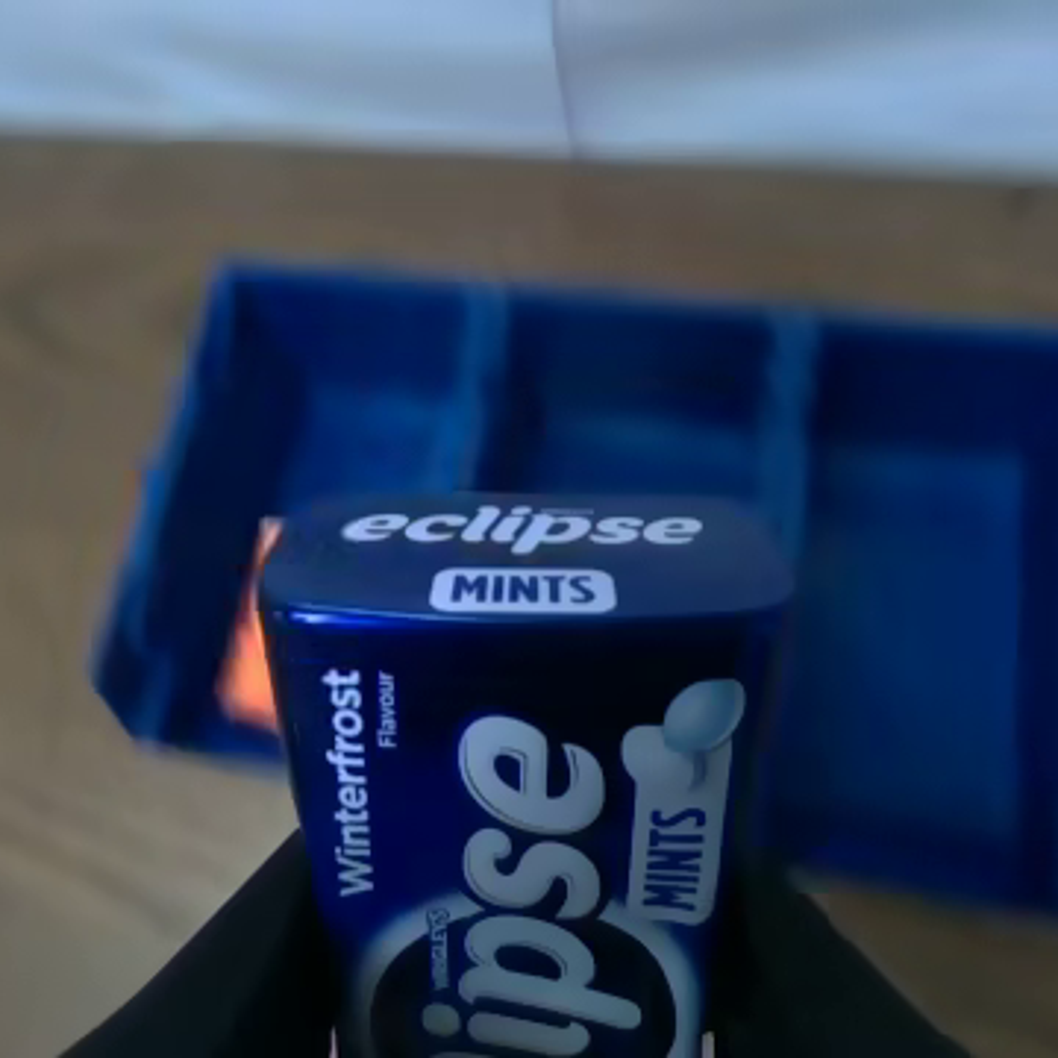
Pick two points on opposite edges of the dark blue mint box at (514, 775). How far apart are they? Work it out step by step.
True size ≈ 3.2 cm
Endpoints: (292, 775), (753, 775)
Size in pixels = 753 - 292 = 461 px
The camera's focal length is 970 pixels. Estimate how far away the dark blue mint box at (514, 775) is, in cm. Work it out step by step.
Distance from the camera = focal length * true size / size in pixels = 970 * 3.2 / 461 = 6.7 cm
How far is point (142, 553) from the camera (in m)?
0.301
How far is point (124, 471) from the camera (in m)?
0.411
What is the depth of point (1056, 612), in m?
0.302
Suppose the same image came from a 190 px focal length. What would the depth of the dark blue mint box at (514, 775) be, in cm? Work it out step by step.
Distance from the camera = focal length * true size / size in pixels = 190 * 3.2 / 461 = 1.3 cm
